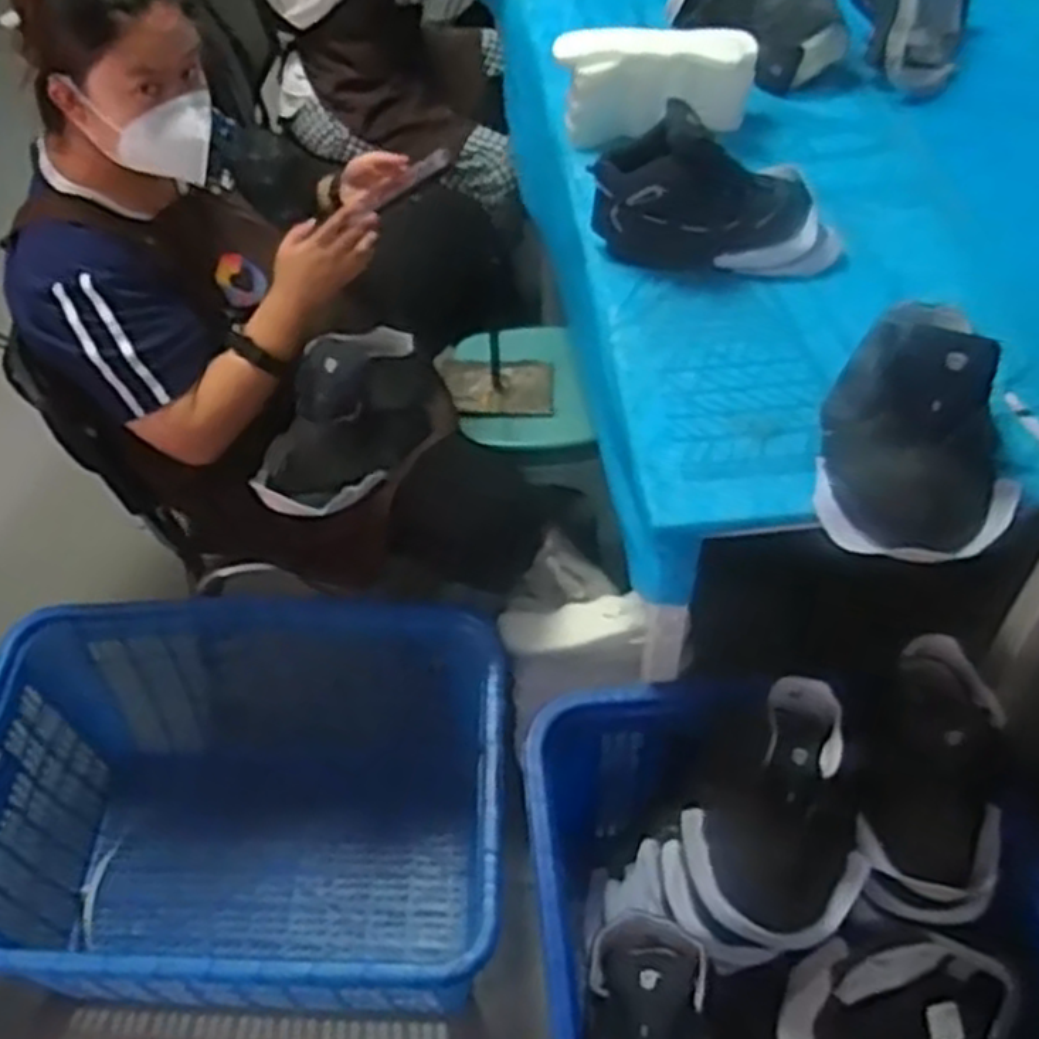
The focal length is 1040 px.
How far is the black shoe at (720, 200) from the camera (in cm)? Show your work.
Opposite edges: (608, 150), (815, 277)
Real size across the line of sight: about 30.5 cm
Apparent size = sqrt((815 - 608)^2 + (277 - 150)^2) = 243 px
Depth = focal length * real size / apparent size = 1040 * 30.5 / 243 = 130.5 cm
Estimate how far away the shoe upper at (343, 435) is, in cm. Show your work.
Opposite edges: (332, 333), (332, 515)
Real size across the line of sight: about 24.3 cm
Apparent size = 515 - 333 = 182 px
Depth = focal length * real size / apparent size = 1040 * 24.3 / 182 = 138.9 cm
